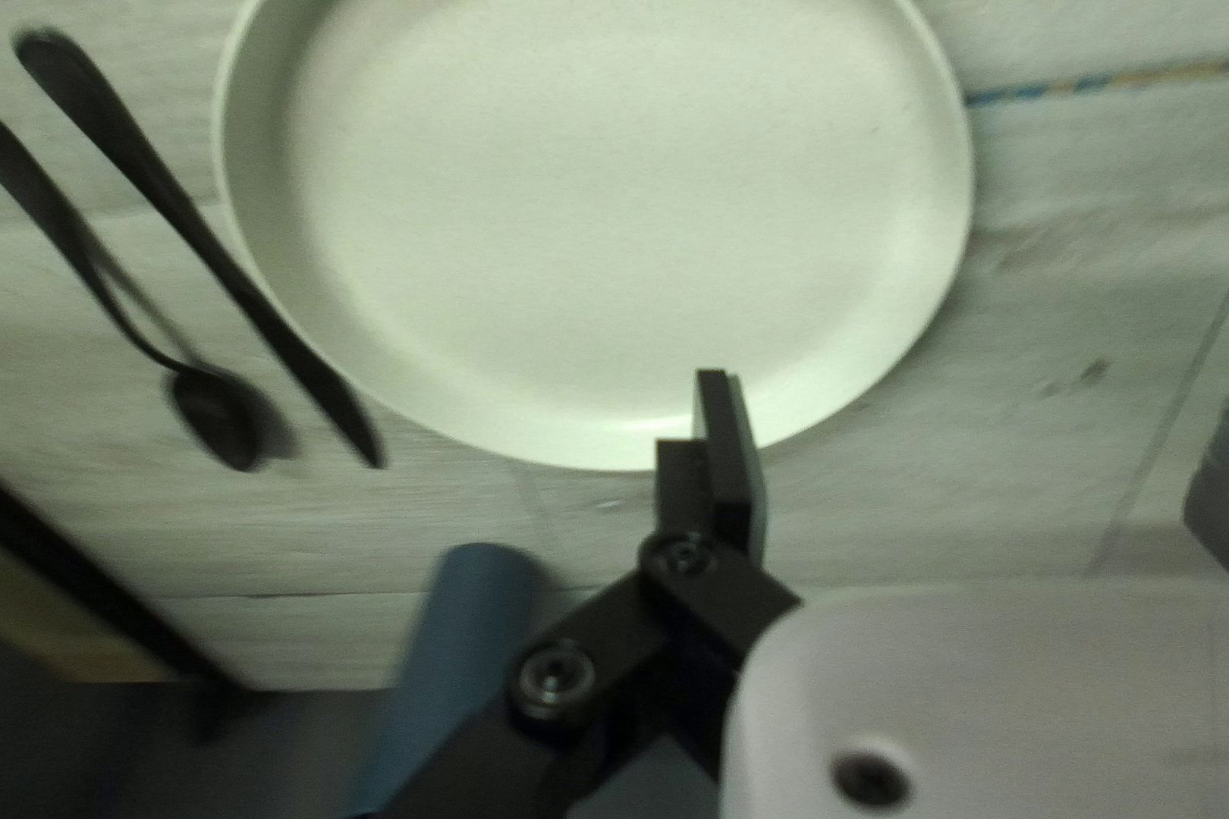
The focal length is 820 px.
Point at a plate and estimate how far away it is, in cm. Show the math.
Pixel: (576, 197)
Edges: (237, 235), (964, 235)
Size in pixels = 964 - 237 = 727 px
True size ~ 25.0 cm
Depth = focal length * true size / size in pixels = 820 * 25.0 / 727 = 28.2 cm
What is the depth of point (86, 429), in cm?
42.8
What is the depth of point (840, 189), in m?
0.286
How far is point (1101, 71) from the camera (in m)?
0.251
